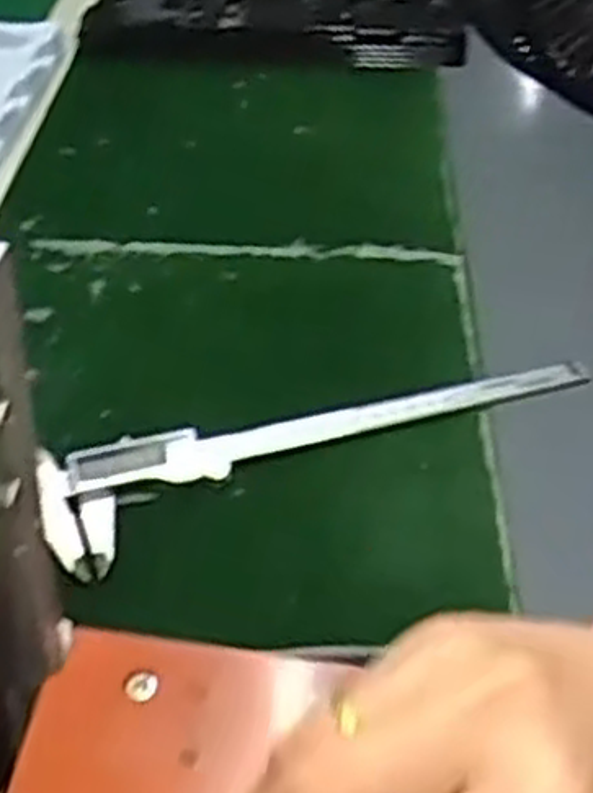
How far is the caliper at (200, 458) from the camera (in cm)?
54.9
